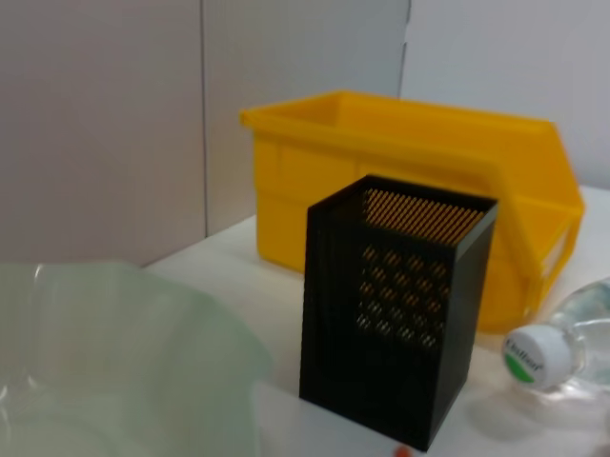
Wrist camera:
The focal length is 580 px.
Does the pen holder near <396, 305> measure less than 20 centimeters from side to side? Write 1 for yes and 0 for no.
1
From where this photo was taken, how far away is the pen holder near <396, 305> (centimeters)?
25.7 centimeters, roughly.
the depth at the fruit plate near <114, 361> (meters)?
Depth: 0.300 meters.
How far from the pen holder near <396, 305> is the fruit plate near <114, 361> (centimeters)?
approx 14.8 centimeters
